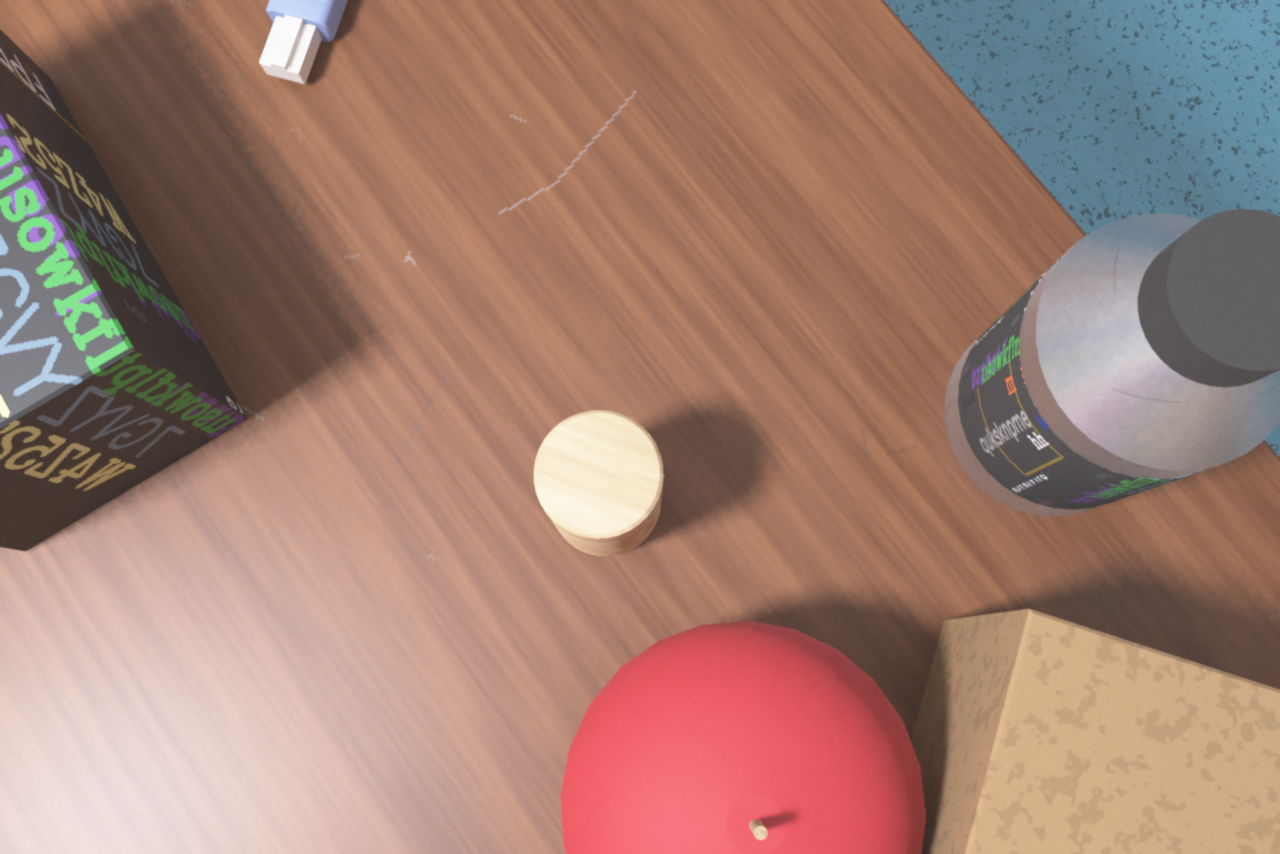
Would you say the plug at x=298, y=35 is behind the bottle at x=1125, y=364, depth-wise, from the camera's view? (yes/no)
Yes.
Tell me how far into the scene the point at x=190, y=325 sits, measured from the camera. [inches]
12.8 inches.
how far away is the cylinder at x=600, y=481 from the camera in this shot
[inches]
10.7 inches.
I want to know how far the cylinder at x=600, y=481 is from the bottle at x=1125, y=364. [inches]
4.4 inches.
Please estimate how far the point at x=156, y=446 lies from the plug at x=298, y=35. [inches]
4.8 inches.
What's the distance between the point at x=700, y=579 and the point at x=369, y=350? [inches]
4.3 inches.
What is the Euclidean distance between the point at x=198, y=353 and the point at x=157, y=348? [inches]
1.6 inches.
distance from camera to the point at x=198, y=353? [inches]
12.3 inches.
